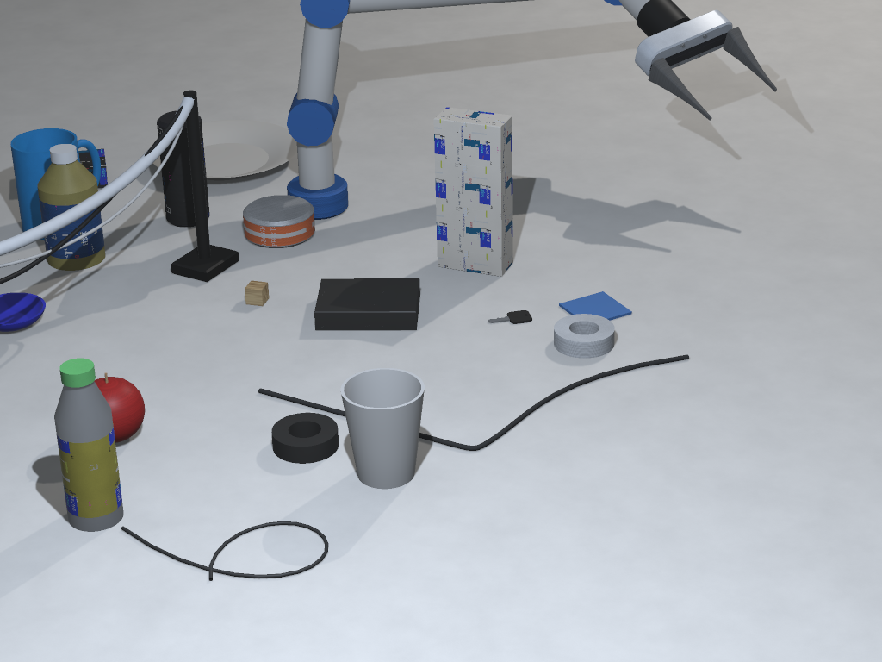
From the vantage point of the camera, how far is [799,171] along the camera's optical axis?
242.2 centimetres

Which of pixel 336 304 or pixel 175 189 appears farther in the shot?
pixel 175 189

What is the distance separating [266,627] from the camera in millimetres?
1599

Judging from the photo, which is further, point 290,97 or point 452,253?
point 290,97

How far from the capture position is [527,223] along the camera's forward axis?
2300 mm

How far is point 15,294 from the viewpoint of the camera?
2.12m

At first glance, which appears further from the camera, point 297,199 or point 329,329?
point 297,199

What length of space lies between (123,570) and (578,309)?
25.25 inches

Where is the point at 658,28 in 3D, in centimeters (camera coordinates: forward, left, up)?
(231.2, -26.4, 36.7)

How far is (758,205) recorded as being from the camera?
233.2cm

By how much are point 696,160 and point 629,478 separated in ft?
2.54

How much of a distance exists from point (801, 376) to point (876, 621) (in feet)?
1.37

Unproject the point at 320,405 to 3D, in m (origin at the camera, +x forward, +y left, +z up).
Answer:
(1.914, 0.121, -0.075)

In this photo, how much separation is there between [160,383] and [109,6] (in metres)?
1.27

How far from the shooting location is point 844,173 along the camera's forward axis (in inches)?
94.96

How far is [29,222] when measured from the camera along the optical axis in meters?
2.28

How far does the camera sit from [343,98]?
2686mm

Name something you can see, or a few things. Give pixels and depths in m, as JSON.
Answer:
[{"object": "cube", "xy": [257, 293], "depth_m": 2.116}, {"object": "box", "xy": [368, 304], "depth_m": 2.069}]
